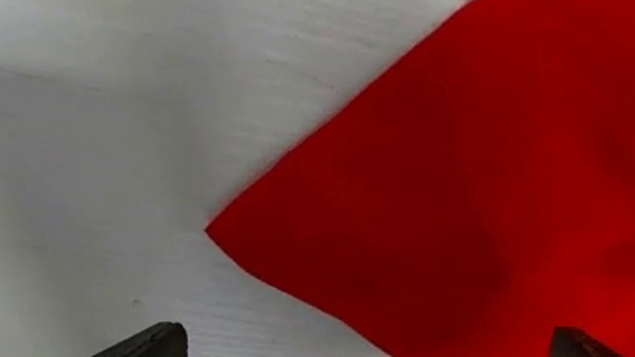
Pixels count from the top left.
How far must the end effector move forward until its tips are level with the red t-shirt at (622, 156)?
Looks like 3.0 cm.
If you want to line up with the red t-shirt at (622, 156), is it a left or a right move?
right
